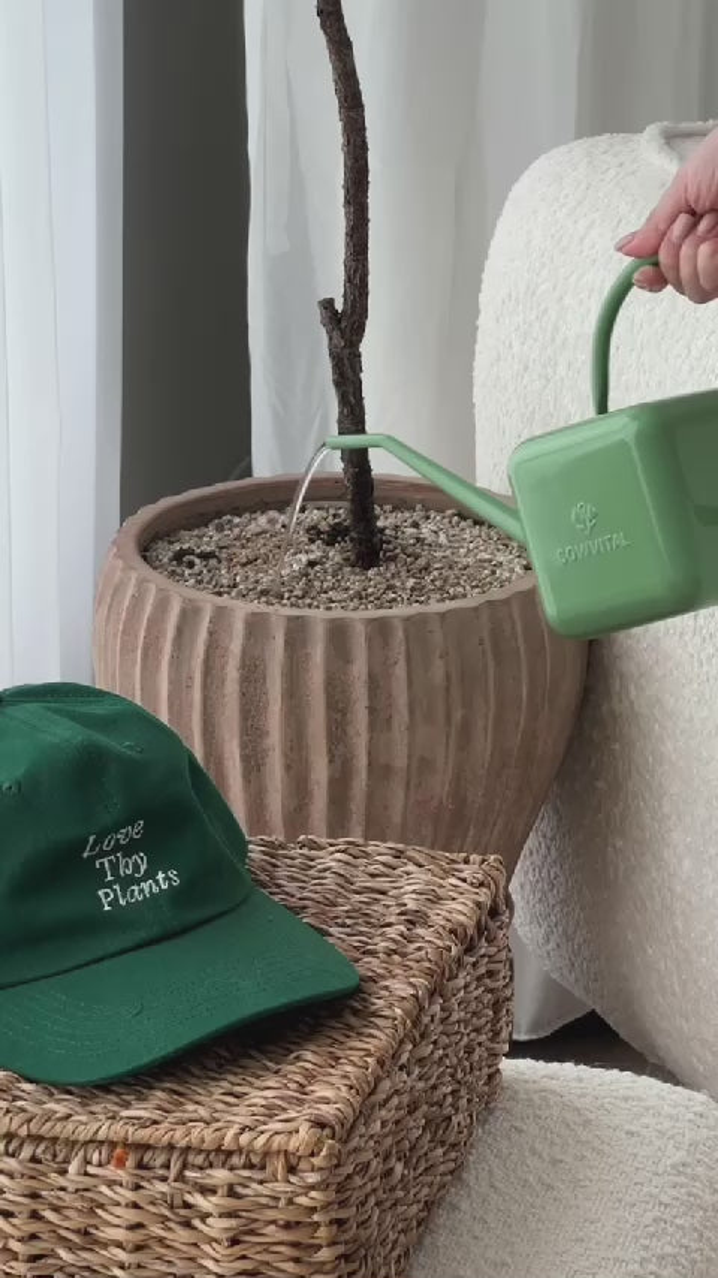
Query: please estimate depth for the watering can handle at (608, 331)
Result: 1.84 metres
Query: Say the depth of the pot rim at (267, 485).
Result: 2.71 metres
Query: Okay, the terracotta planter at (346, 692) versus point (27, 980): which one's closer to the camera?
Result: point (27, 980)
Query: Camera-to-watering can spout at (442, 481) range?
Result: 2.01 metres
